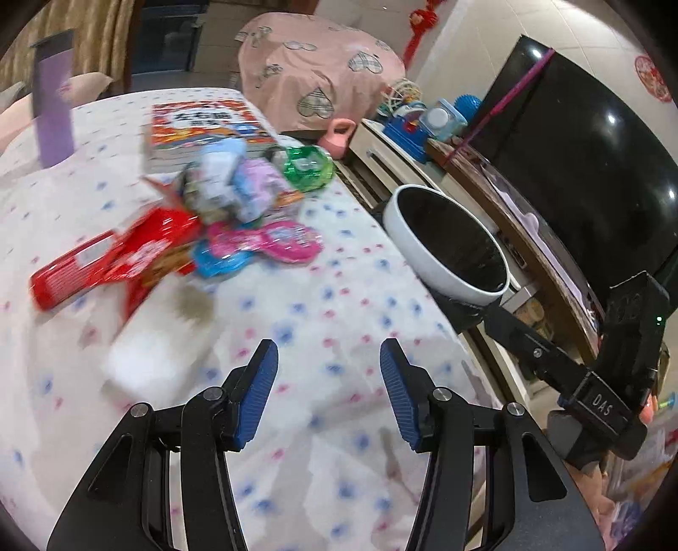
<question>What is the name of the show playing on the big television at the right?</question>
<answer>None; its screen is dark</answer>
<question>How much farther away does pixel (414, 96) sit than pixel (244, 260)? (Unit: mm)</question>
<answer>974</answer>
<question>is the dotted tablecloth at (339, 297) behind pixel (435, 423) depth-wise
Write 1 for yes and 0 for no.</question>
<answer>1</answer>
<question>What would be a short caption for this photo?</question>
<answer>Robot gripper over a cluttered home table</answer>
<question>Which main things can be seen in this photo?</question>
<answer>Gripper, robot arm part, table, tablecloth, red cylinder, crumpled wrappers, pink hairbrush-like item, book or box, white-rimmed round container, television, pink heart-patterned cover</answer>
